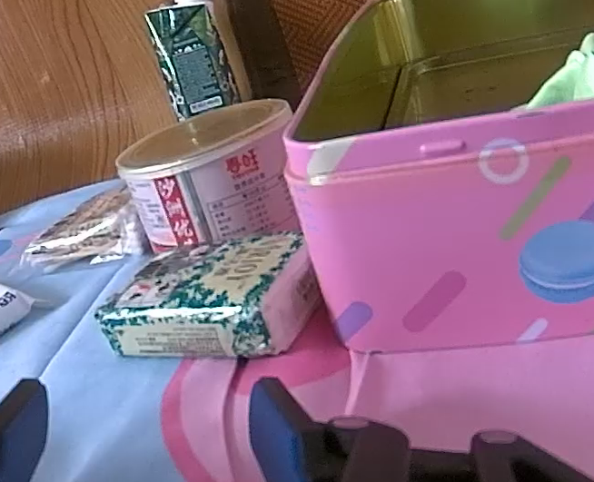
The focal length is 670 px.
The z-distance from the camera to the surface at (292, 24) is 49 cm.
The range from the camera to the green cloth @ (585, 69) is 24 cm.
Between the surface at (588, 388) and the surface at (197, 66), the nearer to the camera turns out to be the surface at (588, 388).
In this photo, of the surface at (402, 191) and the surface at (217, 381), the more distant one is the surface at (217, 381).
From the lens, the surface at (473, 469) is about 9 cm away.
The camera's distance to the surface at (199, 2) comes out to 45 cm.
